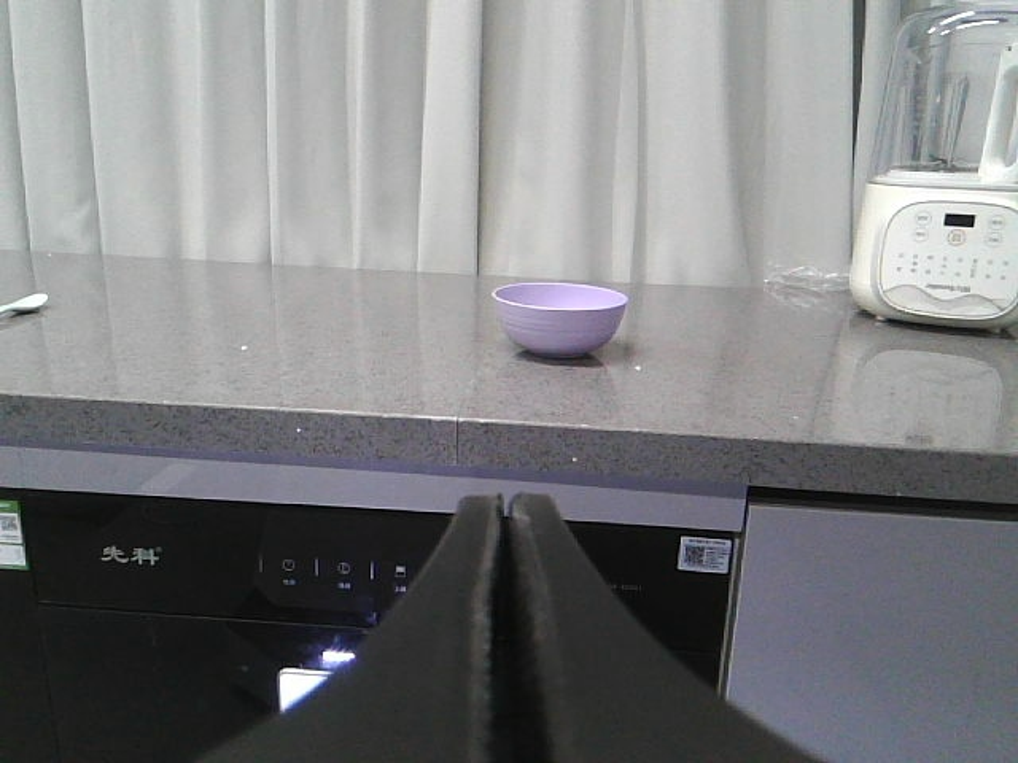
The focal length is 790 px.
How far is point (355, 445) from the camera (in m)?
0.614
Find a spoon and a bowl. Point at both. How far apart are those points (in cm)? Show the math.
Spoon: pixel (29, 302), depth ≈ 87.8 cm
Bowl: pixel (552, 318), depth ≈ 72.4 cm
Difference across the image ≈ 56.5 cm
Depth difference = 87.8 - 72.4 = 15.4 cm
Straight-line distance = √(difference across the image² + depth difference²) = √(56.5² + 15.4²) = 58.6 cm
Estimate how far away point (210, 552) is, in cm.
67.0
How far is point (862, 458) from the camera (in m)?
0.586
